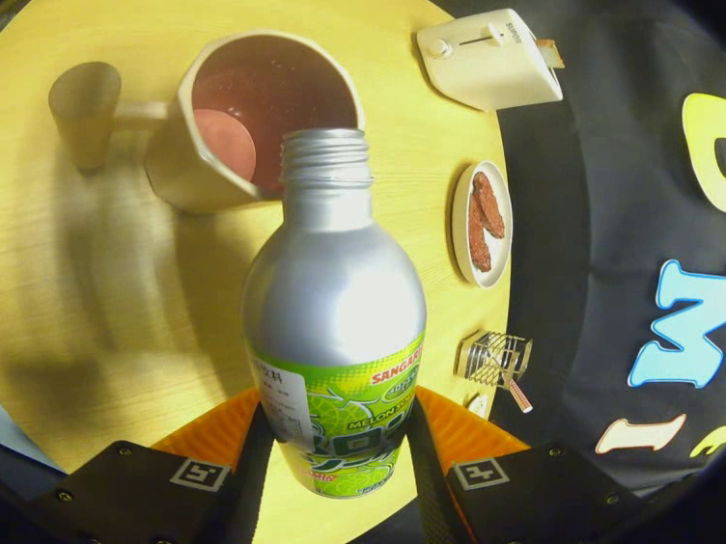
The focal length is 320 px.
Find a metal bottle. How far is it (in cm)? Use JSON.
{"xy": [333, 310], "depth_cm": 8.0}
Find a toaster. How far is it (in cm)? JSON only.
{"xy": [488, 59], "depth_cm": 27.9}
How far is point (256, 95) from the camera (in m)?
0.17
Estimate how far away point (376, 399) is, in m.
0.09
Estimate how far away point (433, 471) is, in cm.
7.5
